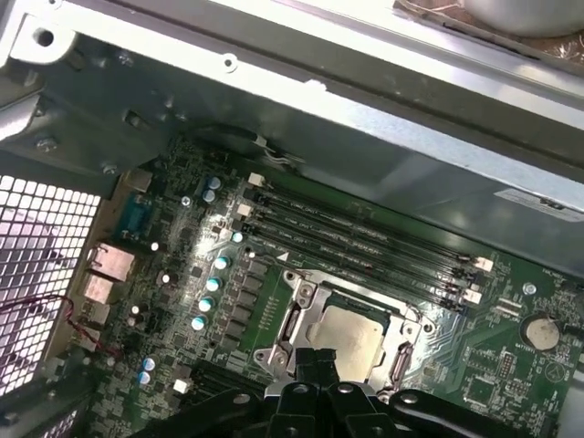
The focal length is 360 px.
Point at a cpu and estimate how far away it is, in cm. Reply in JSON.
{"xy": [351, 333], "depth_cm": 22.5}
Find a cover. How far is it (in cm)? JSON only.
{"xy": [294, 319], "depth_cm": 22.9}
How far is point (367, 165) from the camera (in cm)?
16.5
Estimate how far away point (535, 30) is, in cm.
24.5
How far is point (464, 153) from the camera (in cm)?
8.8
